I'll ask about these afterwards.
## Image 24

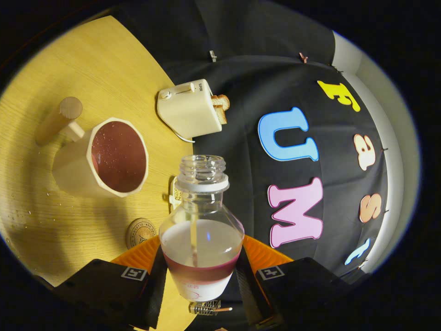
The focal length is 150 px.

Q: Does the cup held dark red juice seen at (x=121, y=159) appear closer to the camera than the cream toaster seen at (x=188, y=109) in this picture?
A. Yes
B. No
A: A
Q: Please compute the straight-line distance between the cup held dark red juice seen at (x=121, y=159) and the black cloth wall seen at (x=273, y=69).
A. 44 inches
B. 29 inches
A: A
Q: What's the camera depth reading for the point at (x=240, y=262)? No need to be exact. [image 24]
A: 3 inches
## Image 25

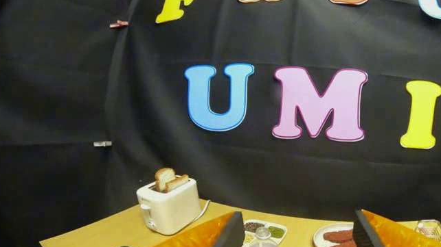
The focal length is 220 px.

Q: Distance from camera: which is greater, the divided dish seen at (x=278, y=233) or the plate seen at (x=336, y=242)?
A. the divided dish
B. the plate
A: A
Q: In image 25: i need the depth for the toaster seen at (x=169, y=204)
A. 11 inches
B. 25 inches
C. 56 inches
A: B
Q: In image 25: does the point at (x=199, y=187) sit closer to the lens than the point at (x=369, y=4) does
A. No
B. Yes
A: A
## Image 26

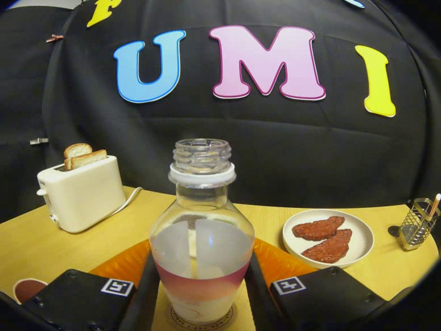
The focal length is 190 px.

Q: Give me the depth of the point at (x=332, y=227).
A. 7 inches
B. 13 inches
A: B
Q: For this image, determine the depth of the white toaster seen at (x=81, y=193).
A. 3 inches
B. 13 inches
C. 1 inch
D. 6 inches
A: B
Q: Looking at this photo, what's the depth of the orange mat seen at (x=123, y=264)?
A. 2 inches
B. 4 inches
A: B
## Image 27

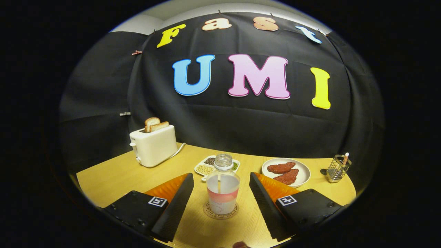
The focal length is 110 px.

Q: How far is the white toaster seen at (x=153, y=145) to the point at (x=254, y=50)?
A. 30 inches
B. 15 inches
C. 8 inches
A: A
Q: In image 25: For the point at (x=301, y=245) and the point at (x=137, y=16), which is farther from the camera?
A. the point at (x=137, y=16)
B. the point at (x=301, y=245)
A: A
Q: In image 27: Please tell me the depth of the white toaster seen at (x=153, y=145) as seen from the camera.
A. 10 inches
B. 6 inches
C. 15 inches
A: C
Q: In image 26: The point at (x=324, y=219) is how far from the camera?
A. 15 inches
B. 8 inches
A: A
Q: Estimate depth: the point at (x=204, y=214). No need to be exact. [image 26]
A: 4 inches
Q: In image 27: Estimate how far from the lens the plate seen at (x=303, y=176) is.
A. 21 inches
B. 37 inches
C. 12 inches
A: C
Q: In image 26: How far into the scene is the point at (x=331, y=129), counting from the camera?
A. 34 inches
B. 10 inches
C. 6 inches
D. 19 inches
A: D
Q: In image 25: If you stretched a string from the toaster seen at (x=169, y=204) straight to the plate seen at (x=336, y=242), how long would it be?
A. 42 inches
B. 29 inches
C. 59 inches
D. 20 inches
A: D
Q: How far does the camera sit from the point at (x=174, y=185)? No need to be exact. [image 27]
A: 4 inches
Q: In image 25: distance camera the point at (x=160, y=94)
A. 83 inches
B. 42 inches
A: B
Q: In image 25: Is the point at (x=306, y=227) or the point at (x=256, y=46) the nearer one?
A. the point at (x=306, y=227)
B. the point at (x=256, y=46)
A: A
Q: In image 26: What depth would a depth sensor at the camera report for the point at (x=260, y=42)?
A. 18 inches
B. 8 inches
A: A
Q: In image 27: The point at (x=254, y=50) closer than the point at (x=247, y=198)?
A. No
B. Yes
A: A
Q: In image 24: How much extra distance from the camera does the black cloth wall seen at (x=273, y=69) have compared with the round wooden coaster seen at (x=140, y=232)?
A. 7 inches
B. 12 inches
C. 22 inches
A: C
